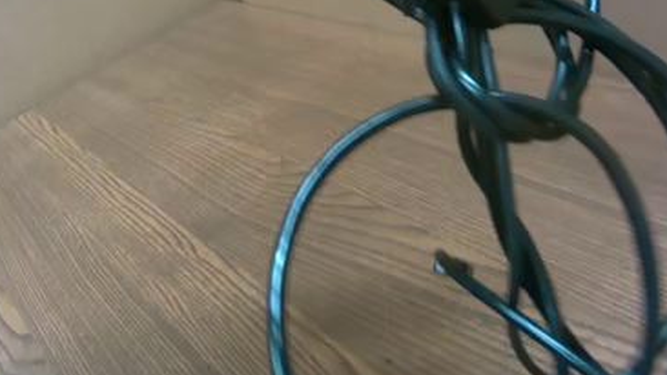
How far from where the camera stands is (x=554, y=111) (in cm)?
17.2

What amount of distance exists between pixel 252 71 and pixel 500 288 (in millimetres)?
472

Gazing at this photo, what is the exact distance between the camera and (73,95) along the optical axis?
85.3cm

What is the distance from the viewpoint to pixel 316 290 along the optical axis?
1.484ft

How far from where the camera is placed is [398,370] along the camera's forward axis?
1.265 feet

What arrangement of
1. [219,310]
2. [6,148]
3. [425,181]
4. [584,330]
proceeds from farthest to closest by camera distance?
[6,148] > [425,181] > [219,310] > [584,330]

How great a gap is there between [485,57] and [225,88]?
613 millimetres

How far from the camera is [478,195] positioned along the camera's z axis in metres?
0.499

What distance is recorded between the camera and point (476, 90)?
170 millimetres

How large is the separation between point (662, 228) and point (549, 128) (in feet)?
1.024

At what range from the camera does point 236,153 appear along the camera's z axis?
628 millimetres

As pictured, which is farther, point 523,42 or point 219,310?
point 523,42

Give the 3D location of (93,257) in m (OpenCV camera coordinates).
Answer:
(-0.228, 0.067, 0.538)

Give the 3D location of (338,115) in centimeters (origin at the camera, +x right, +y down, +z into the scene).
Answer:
(0.3, -7.7, 64.3)

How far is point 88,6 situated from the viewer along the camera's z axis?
0.874 meters

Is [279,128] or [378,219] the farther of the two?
[279,128]

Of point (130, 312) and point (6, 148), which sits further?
point (6, 148)

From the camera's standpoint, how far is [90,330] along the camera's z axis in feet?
1.527

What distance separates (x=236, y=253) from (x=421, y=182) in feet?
0.565

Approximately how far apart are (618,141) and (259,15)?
58.9cm

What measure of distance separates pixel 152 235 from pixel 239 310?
0.146m

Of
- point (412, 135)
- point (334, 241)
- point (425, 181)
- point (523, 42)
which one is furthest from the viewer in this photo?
point (523, 42)

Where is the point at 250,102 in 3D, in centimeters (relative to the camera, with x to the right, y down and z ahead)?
(-10.2, -10.2, 71.0)
